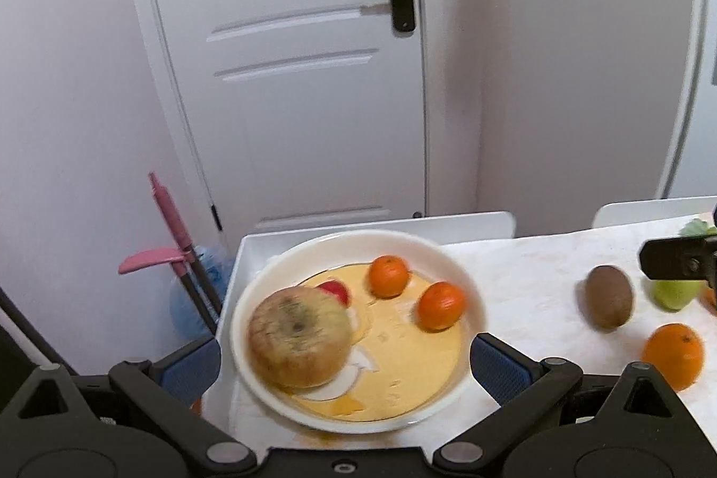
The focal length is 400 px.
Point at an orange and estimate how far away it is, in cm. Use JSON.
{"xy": [440, 306], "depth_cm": 29.6}
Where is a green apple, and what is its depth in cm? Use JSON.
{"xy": [673, 296], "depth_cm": 27.5}
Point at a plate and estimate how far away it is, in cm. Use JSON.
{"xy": [334, 250], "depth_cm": 37.2}
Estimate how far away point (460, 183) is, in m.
1.357
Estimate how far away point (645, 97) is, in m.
0.428
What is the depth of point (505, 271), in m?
0.360
